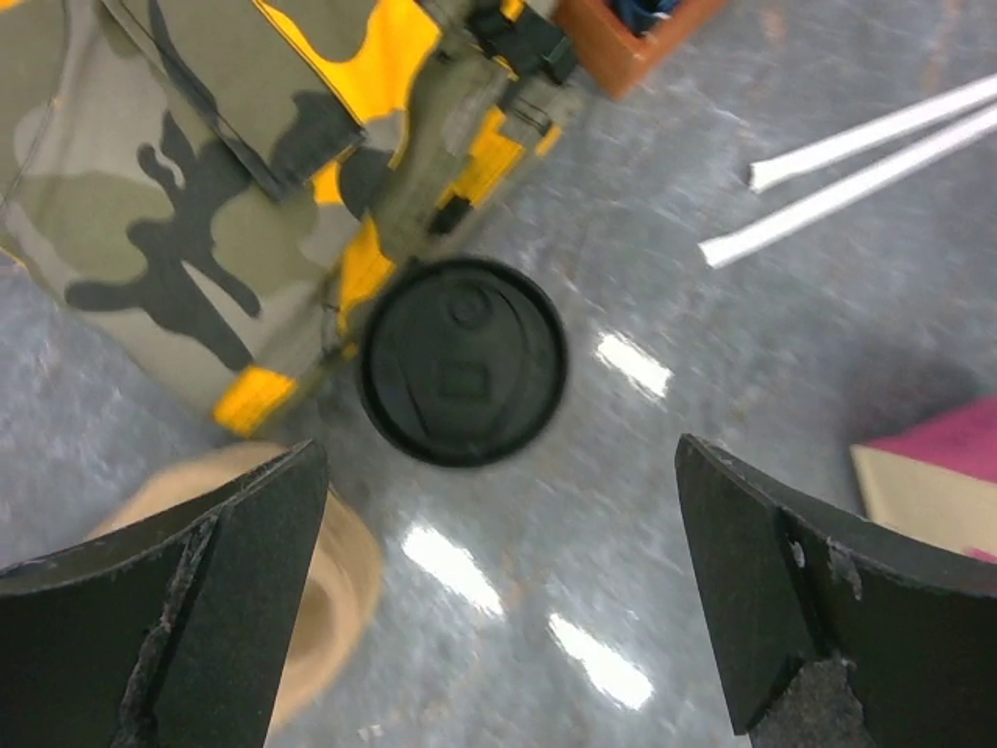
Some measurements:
> What distance is the camo cloth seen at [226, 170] from the robot's fingertips?
~23.2 centimetres
> What distance is the black lid from the robot's fingertips?
~9.6 centimetres
